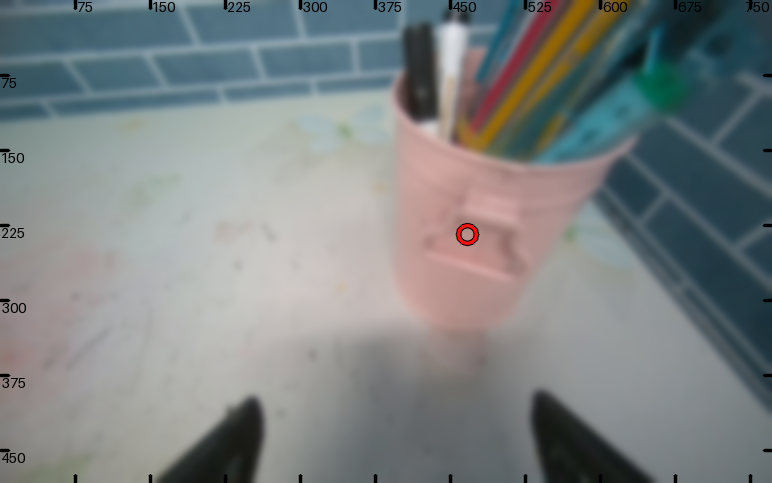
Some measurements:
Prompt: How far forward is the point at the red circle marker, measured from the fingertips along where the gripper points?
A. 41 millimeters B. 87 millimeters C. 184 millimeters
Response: A.

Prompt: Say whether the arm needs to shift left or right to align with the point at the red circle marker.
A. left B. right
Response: B.

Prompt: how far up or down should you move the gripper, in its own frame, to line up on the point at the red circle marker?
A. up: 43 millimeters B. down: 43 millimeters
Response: A.

